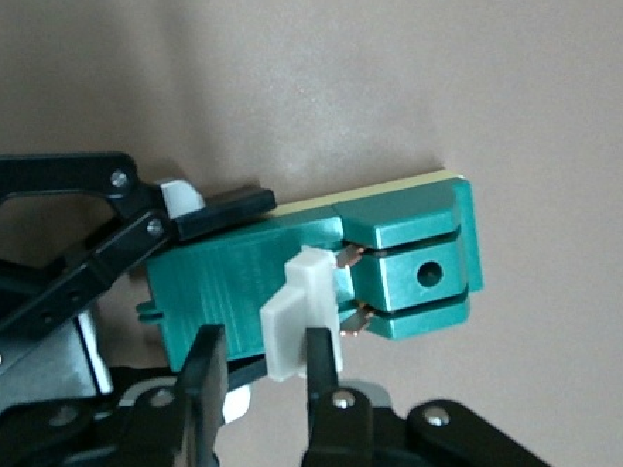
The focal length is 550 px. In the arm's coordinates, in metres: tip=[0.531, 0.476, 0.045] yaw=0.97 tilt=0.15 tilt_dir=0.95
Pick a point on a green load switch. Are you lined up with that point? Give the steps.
Green load switch: pixel (243, 259)
Where the gripper would land: (252, 333)
Gap right in the picture ≈ -0.003 m
Gap up in the picture ≈ 0.027 m
Picture right, in the arm's axes = (cos(yaw), sin(yaw)) = (cos(0.97), sin(0.97)) = (0.565, 0.825)
Picture up, in the arm's axes = (-sin(yaw), cos(yaw)) = (-0.825, 0.565)
Move = gap right * picture right + gap up * picture up = -0.003 * (0.565, 0.825) + 0.027 * (-0.825, 0.565) = (-0.024, 0.013) m
Goal = tip + move = (0.531, 0.476) + (-0.024, 0.013) = (0.507, 0.489) m
Distance to move = sqrt((-0.024)^2 + 0.013^2) = 0.027 m
Lined up (within 0.02 m)? 0.027 >= 0.02, so no
